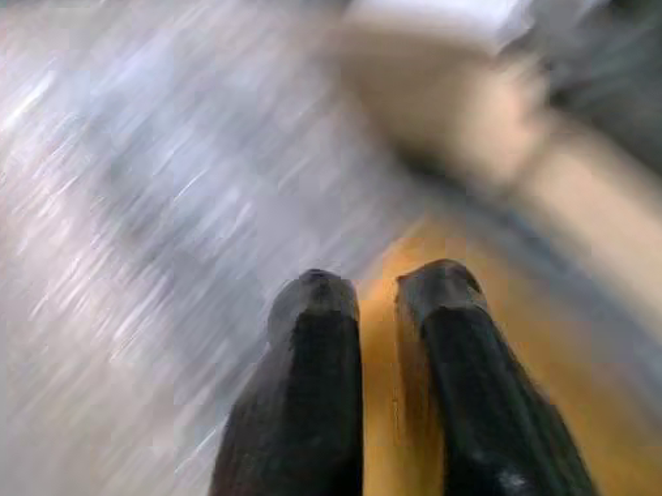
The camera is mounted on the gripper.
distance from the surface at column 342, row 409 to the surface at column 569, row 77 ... 41.8 centimetres
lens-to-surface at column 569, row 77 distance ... 40.4 centimetres
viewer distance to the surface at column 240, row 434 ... 6.1 centimetres
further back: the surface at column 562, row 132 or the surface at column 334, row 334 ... the surface at column 562, row 132
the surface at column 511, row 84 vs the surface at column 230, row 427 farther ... the surface at column 511, row 84
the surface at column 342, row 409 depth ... 6.1 centimetres
